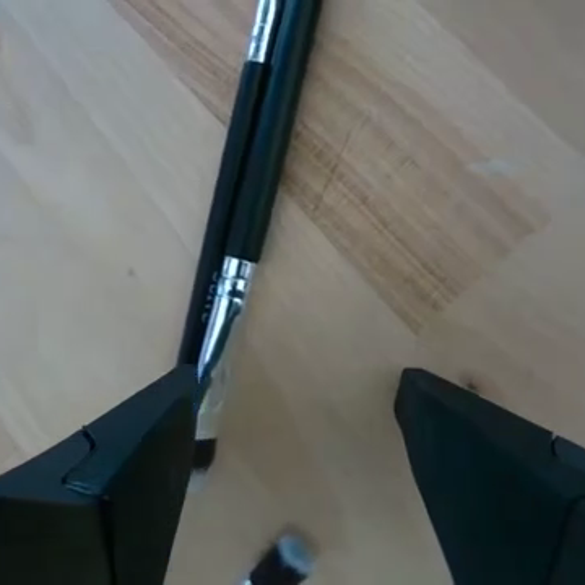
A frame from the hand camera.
**Compute the x-y correction (tool frame, no approach) needed to point the gripper at the thin dark paintbrush @ (254, 147). Use millimetres.**
left 9 mm / up 47 mm

**how much further forward from fingertips to the thin dark paintbrush @ (254, 147)
Use millimetres.**
17 mm

